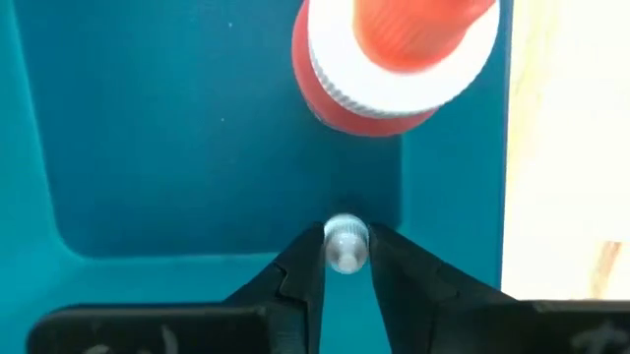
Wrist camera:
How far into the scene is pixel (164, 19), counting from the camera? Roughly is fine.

14 cm

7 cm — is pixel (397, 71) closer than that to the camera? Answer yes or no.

Yes

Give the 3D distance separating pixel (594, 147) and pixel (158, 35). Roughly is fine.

20 cm

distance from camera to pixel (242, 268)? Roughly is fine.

15 cm

